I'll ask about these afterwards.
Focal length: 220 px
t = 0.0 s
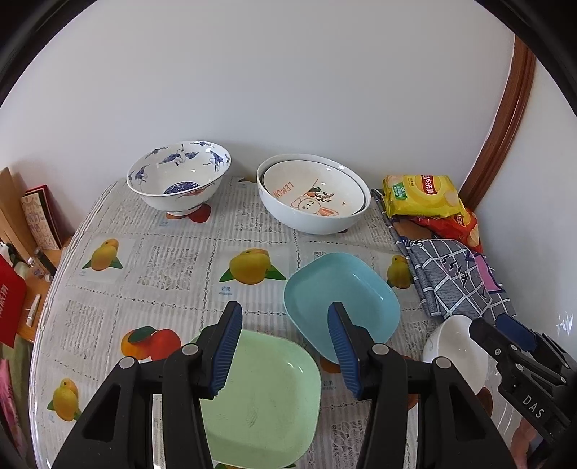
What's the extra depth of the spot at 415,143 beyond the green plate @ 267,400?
About 22.3 centimeters.
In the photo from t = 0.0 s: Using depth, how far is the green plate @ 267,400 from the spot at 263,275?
About 16.0 centimeters.
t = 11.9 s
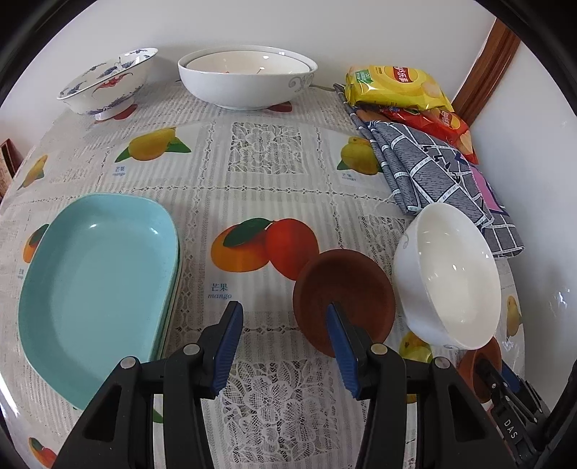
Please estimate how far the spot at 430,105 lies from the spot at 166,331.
About 42.0 centimeters.
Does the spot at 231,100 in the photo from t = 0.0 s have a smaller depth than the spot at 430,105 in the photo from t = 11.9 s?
No.
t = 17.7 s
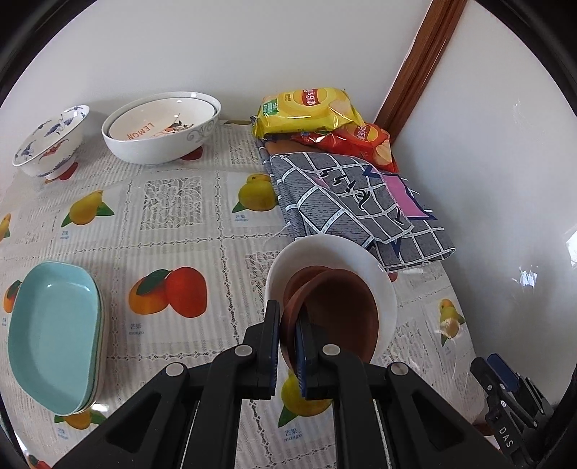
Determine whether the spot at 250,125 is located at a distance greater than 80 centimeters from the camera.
No.
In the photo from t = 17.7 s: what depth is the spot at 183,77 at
About 29.2 centimeters.
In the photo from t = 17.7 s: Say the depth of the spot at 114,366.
About 13.8 centimeters.
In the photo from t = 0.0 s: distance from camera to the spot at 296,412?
About 18.2 centimeters.
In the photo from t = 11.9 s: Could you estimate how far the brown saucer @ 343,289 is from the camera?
About 14.5 centimeters.
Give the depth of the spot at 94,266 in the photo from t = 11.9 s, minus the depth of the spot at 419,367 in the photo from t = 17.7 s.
-8.5 centimeters.
